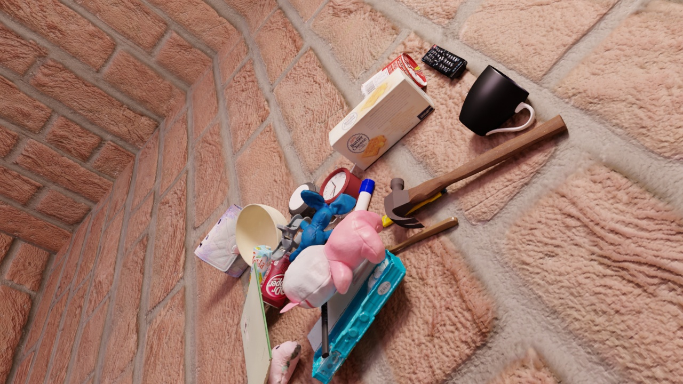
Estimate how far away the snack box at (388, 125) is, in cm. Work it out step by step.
Endpoints: (343, 155), (418, 86)
Actual size ≈ 21.4 cm
Size in pixels = √((418 - 343)² + (155 - 86)²) = 102 px
Focal length ≈ 490 px
Depth = focal length · actual size / size in pixels = 490 · 21.4 / 102 = 102.8 cm
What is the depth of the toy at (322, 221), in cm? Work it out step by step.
Endpoints: (305, 190), (292, 261)
Actual size ≈ 14.4 cm
Size in pixels = √((305 - 292)² + (261 - 190)²) = 72 px
Depth = focal length · actual size / size in pixels = 490 · 14.4 / 72 = 98.0 cm
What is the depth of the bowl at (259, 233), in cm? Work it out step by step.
Endpoints: (251, 203), (251, 265)
Actual size ≈ 14.2 cm
Size in pixels = 265 - 203 = 62 px
Depth = focal length · actual size / size in pixels = 490 · 14.2 / 62 = 112.2 cm
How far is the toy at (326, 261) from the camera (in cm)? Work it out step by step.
Endpoints: (283, 308), (381, 231)
Actual size ≈ 21.1 cm
Size in pixels = √((381 - 283)² + (308 - 231)²) = 125 px
Depth = focal length · actual size / size in pixels = 490 · 21.1 / 125 = 82.7 cm
